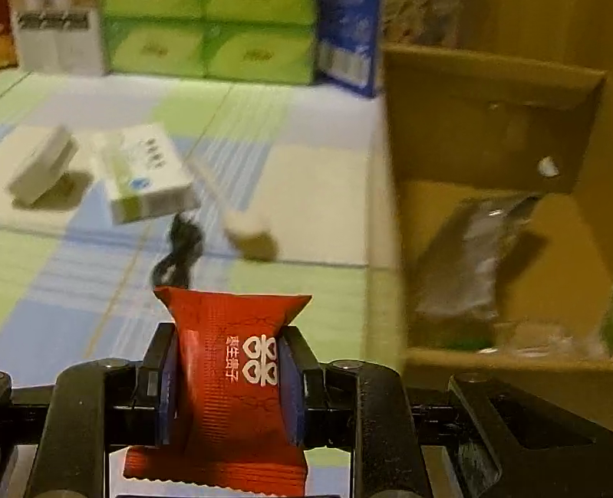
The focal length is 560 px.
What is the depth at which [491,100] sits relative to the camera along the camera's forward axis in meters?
0.468

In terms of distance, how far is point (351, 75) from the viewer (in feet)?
2.164

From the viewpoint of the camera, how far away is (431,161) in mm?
511

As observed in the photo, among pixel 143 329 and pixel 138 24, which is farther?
pixel 138 24

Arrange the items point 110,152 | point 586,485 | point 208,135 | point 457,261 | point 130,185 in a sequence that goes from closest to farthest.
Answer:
1. point 586,485
2. point 457,261
3. point 130,185
4. point 110,152
5. point 208,135

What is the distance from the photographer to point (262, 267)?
43.0 centimetres

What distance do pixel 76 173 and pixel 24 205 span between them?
63 millimetres

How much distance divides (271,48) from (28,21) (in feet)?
1.053

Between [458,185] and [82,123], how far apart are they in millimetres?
399

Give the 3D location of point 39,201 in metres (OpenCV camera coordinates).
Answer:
(-0.237, -0.041, 0.474)

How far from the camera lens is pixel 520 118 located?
47.5 cm

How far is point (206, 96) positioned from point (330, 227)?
10.82 inches

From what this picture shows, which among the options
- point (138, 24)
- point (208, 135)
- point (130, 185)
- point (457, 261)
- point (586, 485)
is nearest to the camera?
point (586, 485)

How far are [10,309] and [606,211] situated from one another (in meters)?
0.481

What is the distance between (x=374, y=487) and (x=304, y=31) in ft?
2.074

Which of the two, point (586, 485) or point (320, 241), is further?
point (320, 241)

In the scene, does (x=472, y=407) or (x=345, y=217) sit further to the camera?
(x=345, y=217)

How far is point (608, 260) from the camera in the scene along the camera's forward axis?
44.1 cm

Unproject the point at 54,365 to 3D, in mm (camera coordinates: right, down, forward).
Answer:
(-158, 77, 336)

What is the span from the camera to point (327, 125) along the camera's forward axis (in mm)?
607

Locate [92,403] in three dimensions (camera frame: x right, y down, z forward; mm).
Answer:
(-31, 24, 79)

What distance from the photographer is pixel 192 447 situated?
121mm

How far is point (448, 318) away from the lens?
33.6 cm
